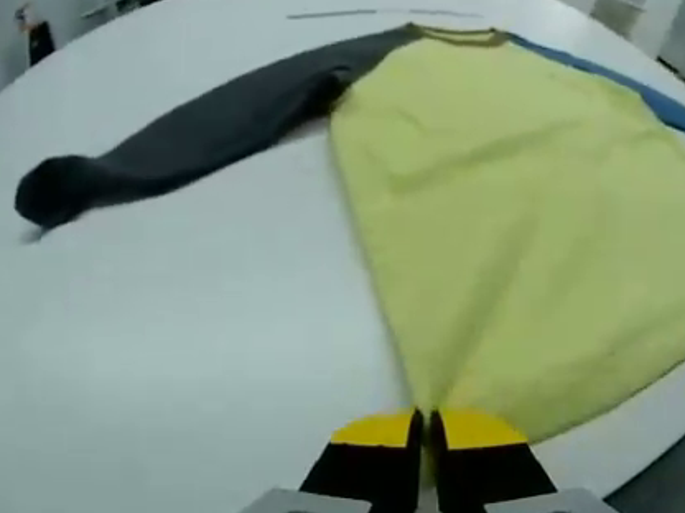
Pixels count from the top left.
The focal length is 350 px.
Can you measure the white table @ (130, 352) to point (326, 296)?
~10.3 cm
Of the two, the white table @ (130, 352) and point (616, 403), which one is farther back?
the white table @ (130, 352)
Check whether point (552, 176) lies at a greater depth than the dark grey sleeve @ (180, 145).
no
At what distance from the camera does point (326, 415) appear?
~12.3 cm
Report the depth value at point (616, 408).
~10.6 cm
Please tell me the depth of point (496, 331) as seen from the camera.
~13.5 cm
